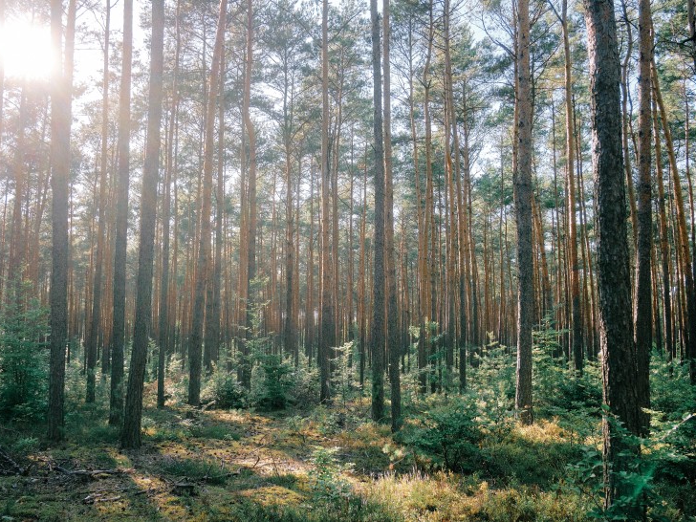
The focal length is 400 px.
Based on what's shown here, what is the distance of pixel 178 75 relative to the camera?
48.3 feet

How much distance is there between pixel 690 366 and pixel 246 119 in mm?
15516

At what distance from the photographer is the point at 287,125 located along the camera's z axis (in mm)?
17810

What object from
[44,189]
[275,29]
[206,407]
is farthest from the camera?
[44,189]

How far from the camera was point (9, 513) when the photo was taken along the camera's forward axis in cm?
435

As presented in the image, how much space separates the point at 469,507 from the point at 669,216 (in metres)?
25.4

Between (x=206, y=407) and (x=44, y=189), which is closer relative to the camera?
(x=206, y=407)

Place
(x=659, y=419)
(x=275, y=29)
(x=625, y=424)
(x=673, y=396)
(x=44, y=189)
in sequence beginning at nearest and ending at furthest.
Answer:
1. (x=625, y=424)
2. (x=659, y=419)
3. (x=673, y=396)
4. (x=275, y=29)
5. (x=44, y=189)

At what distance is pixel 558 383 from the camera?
464 inches

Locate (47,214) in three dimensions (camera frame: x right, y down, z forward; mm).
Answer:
(-18545, -2865, 24043)

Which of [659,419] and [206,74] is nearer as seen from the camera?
[659,419]

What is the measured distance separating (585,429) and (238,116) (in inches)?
721

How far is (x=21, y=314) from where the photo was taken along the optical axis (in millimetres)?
9226

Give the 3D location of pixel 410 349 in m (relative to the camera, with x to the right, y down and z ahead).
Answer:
(3.59, 5.10, 23.21)

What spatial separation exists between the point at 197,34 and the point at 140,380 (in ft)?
44.6

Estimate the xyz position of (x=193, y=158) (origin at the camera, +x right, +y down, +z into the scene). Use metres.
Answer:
(-8.49, -5.65, 21.66)

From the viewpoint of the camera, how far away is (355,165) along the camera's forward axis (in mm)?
23085

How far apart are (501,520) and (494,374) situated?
958 cm

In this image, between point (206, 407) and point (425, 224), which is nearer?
point (206, 407)

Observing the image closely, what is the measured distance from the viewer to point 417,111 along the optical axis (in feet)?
60.6

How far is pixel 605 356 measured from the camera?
424 centimetres

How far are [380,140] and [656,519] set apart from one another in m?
8.43

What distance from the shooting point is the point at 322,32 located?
1346 centimetres
